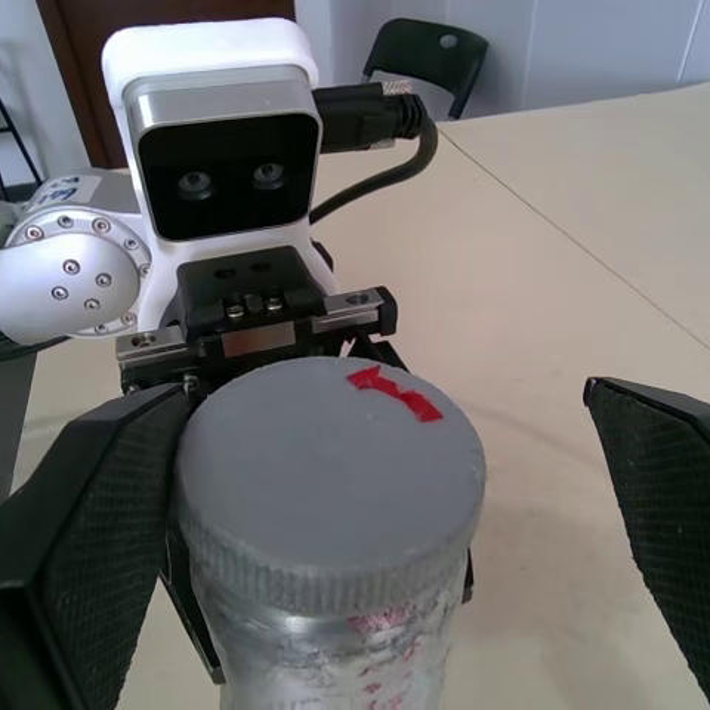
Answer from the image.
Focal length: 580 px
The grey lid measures four centimetres across.
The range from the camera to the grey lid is eight centimetres.
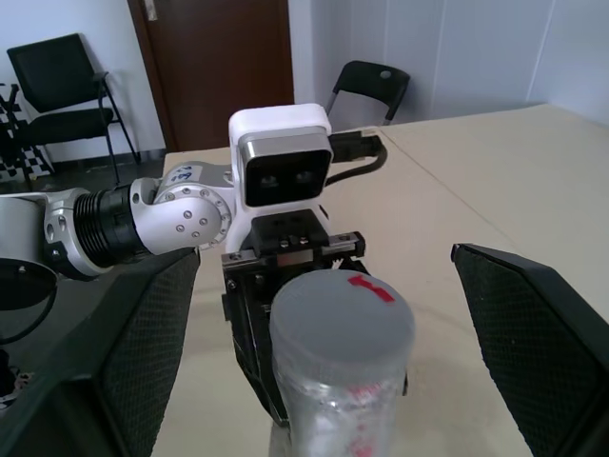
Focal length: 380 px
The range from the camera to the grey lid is eleven centimetres.
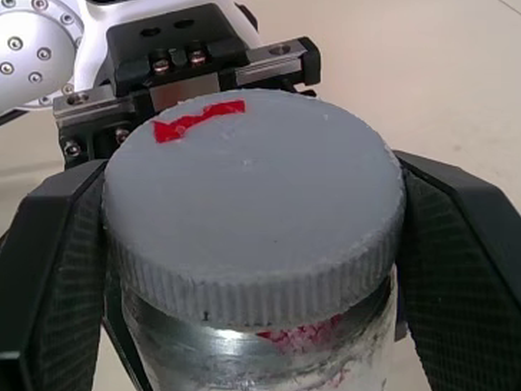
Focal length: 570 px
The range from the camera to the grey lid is eight centimetres.
